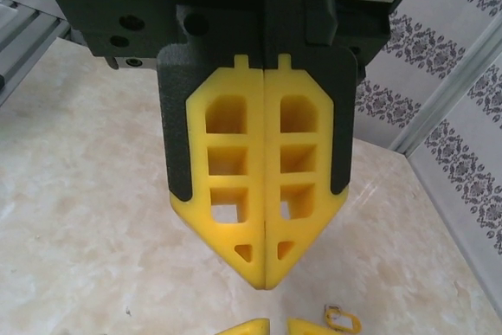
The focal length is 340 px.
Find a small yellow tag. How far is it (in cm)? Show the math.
Location: (344, 320)
Endpoints: (324, 312), (360, 330)
Apparent size = √((360 - 324)² + (330 - 312)²) = 40 px
Physical size ≈ 4.8 cm
Distance = focal length · physical size / apparent size = 340 · 4.8 / 40 = 40.8 cm
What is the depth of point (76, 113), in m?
0.43
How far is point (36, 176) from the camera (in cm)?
34.4
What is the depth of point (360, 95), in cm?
73.7
